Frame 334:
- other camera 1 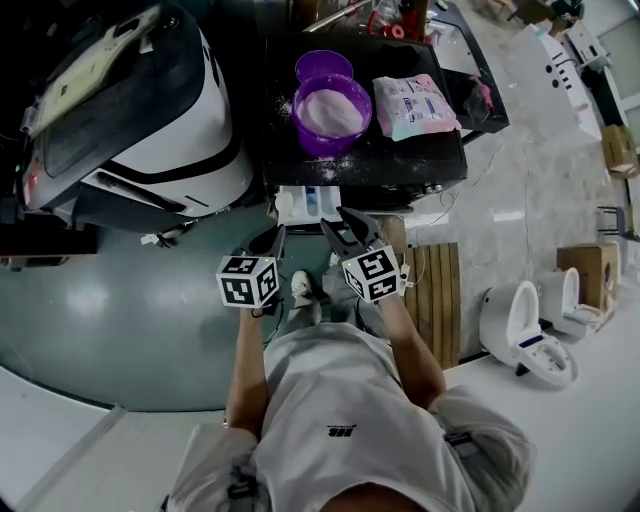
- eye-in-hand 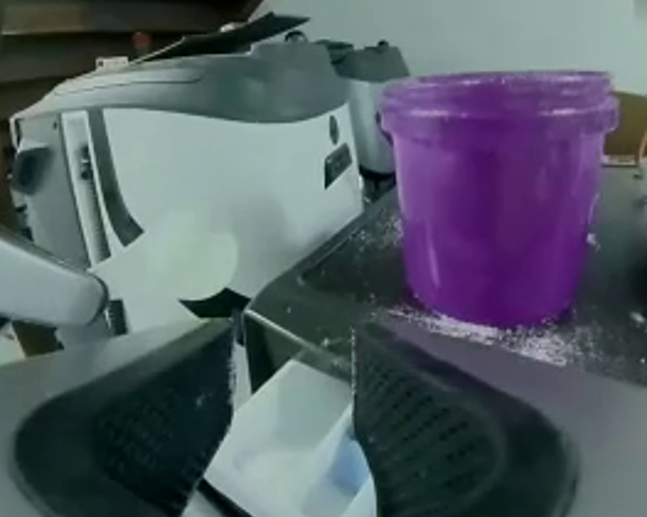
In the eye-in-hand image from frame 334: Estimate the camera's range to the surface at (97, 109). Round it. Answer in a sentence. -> Relative to the camera, the surface at (97, 109) sits at a depth of 0.47 m.
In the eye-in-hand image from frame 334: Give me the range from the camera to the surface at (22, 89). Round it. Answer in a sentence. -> The surface at (22, 89) sits 1.18 m from the camera.
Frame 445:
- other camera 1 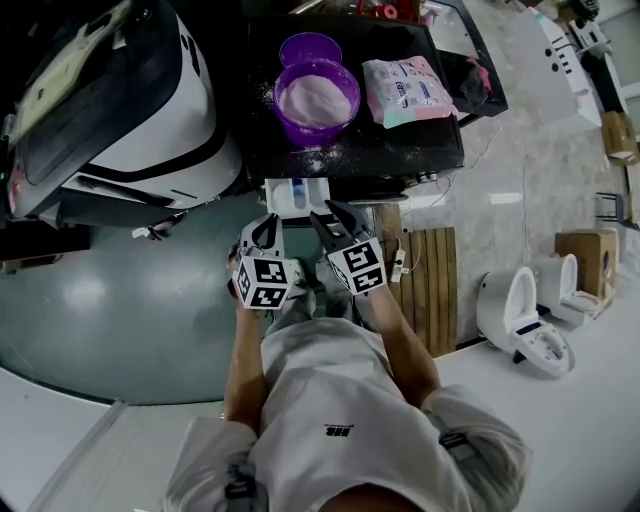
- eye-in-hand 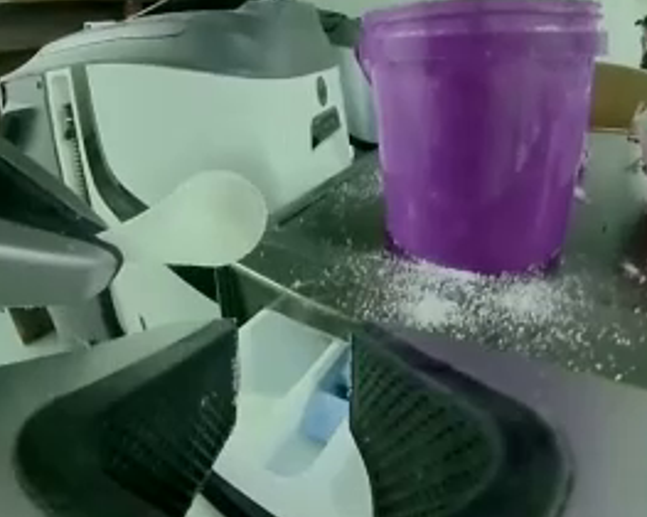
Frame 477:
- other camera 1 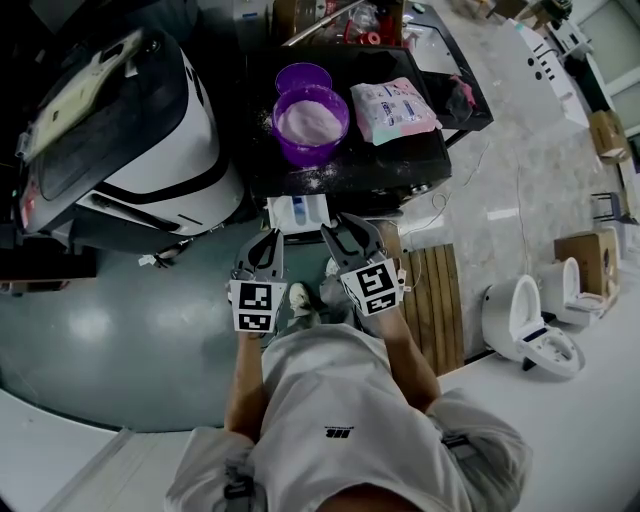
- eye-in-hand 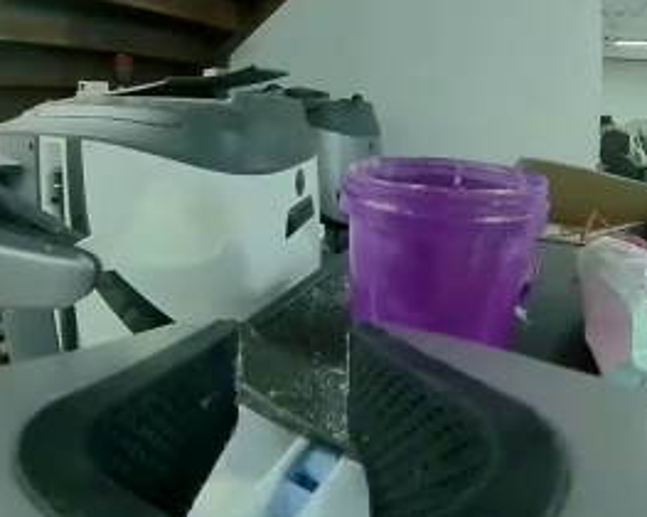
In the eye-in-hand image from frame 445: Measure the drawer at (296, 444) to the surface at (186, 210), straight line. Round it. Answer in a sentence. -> The vector from the drawer at (296, 444) to the surface at (186, 210) has a length of 0.15 m.
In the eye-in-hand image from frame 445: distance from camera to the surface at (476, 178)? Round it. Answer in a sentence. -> The distance between the lens and the surface at (476, 178) is 0.21 m.
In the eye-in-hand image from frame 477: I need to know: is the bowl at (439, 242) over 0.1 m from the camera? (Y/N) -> Y
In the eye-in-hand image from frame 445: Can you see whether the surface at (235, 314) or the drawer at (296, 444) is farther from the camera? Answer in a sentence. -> Of the surface at (235, 314) and the drawer at (296, 444), the more remote from the camera is the surface at (235, 314).
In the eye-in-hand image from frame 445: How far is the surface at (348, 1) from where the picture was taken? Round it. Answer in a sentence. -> The surface at (348, 1) is at a depth of 1.39 m.
